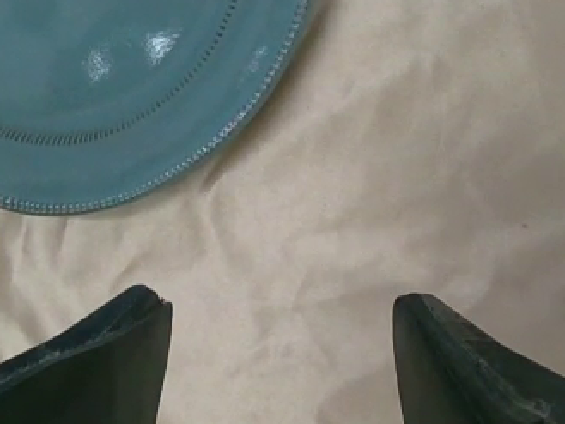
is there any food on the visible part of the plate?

no, it's empty

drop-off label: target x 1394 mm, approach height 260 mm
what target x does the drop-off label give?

the label gives a target x of 1394 mm.

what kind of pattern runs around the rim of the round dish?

there's a beaded line of little raised bumps along its outer edge.

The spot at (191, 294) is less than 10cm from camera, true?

No.

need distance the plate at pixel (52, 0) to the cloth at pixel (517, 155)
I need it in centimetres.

18.7cm.

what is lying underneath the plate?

a wrinkled beige cloth

